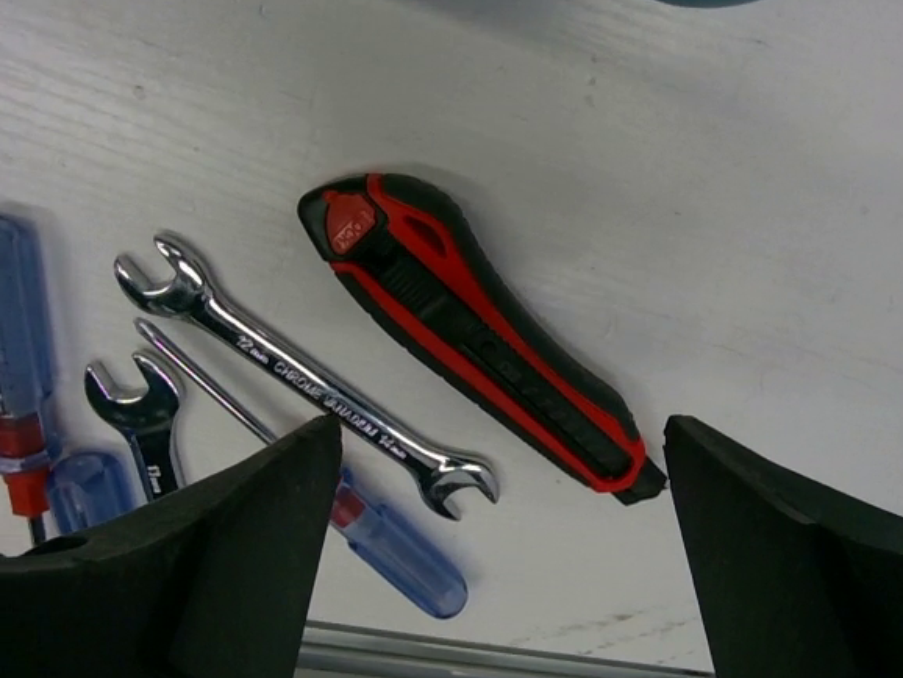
From the tips of the fingers, how far forward along the approach axis is the wrench at x=305, y=377? Roughly is fine. Answer: 4 centimetres
From the jaws, how far left or right is the wrench at x=305, y=377? Roughly is fine. Answer: left by 6 centimetres
